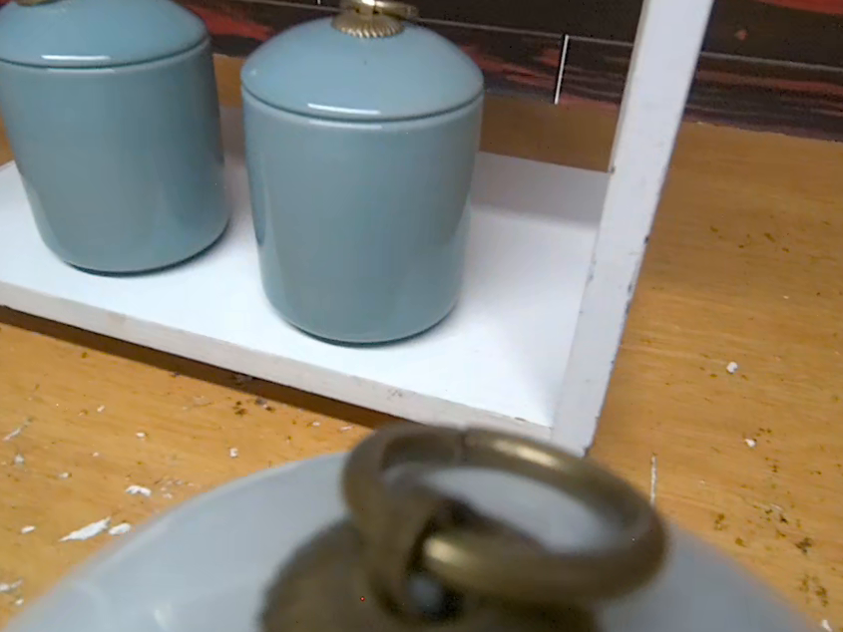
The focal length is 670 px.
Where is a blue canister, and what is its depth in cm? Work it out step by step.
Location: (99, 55)
Opposite edges: (11, 146), (215, 84)
Apparent span = √((215 - 11)² + (146 - 84)²) = 213 px
Actual span ≈ 7.4 cm
Depth = focal length × actual span / apparent span = 670 × 7.4 / 213 = 23.3 cm
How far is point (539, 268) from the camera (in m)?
0.278
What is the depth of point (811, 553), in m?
0.220
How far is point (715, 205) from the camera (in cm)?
41.3
